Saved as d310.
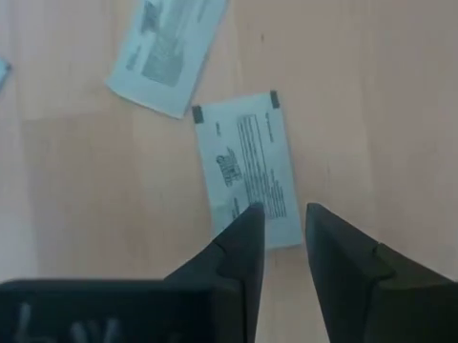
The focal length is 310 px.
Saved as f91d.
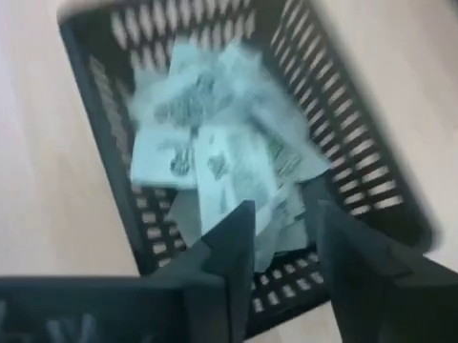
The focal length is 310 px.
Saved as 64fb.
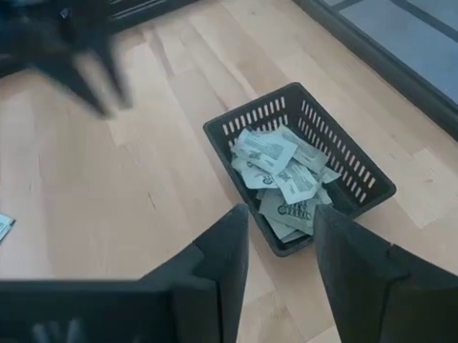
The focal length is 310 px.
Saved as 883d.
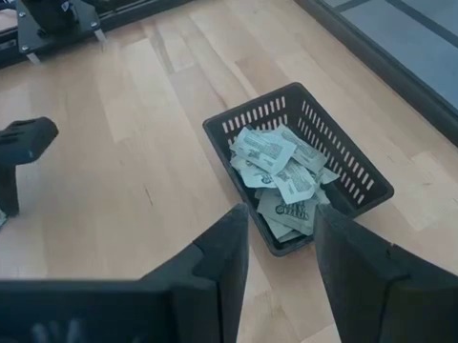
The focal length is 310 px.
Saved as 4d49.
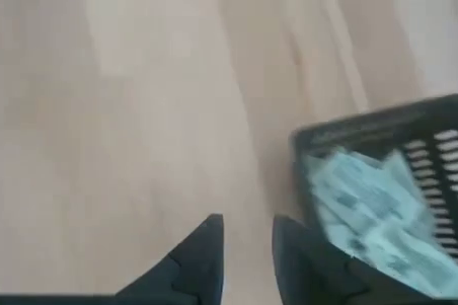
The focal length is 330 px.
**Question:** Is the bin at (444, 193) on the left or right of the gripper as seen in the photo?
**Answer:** Right.

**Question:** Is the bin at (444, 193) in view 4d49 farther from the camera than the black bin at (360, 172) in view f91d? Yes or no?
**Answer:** Yes.

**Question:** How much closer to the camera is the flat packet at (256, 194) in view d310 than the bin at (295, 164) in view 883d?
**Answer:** 0.169 metres.

